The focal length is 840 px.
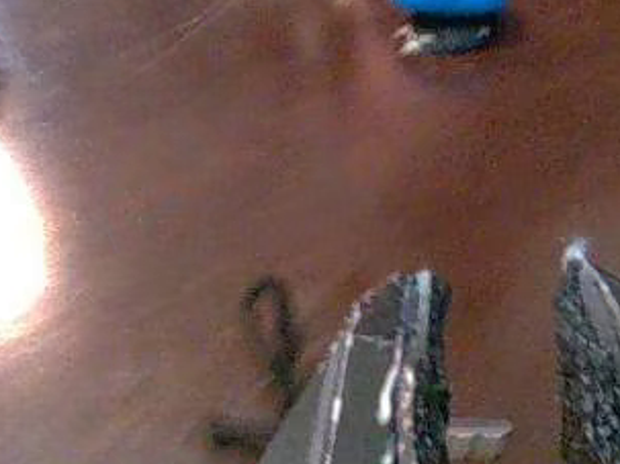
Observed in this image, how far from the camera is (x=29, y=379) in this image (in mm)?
291

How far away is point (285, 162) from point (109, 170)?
0.264 feet

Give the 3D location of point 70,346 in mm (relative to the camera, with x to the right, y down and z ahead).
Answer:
(-82, 39, 300)

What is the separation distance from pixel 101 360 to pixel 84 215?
0.085 meters

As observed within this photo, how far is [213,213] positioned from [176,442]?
4.29 inches

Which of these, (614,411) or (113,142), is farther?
(113,142)

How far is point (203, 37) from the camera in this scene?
476 millimetres

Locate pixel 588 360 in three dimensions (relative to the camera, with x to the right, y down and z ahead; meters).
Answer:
(0.031, 0.014, 0.092)

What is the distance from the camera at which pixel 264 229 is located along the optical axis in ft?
1.092

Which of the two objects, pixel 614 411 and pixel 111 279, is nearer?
pixel 614 411

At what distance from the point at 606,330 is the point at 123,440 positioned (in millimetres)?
205

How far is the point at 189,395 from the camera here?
0.275m

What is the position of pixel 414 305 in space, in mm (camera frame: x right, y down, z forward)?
(12, 8, 95)

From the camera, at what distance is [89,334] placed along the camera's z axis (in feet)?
0.993

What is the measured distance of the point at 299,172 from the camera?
361 millimetres

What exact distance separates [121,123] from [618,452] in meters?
0.361

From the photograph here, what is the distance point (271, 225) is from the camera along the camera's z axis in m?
0.333

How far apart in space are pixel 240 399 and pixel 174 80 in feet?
0.727

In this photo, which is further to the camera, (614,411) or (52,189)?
(52,189)

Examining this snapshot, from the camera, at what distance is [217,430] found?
0.262 m

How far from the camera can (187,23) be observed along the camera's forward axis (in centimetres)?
49.3
